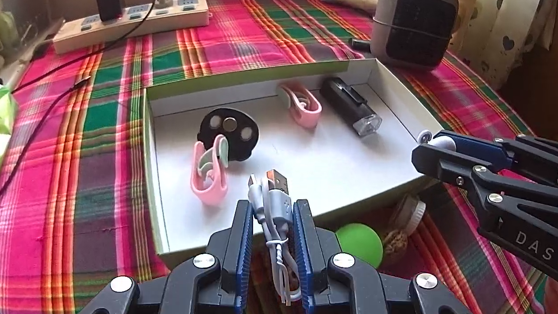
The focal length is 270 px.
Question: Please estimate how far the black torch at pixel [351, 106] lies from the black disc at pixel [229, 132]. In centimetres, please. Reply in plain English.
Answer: The direct distance between the black torch at pixel [351, 106] and the black disc at pixel [229, 132] works out to 11.3 cm.

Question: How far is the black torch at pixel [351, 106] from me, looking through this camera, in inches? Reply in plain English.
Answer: In camera coordinates, the black torch at pixel [351, 106] has a depth of 9.5 in.

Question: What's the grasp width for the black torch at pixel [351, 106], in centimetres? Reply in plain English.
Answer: For the black torch at pixel [351, 106], the width is 2.7 cm.

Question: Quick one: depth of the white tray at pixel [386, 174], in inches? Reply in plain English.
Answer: The white tray at pixel [386, 174] lies at roughly 8.5 in from the camera.

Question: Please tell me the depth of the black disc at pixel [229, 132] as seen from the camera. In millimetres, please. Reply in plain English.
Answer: In this image, the depth of the black disc at pixel [229, 132] is roughly 207 mm.

